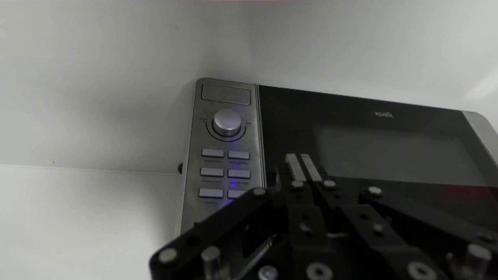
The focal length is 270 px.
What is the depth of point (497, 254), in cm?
8.2
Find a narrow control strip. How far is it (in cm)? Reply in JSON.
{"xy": [224, 182], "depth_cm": 25.8}
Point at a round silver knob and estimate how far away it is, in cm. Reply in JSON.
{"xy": [227, 121], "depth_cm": 28.5}
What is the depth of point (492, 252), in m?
0.083
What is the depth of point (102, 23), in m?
0.282
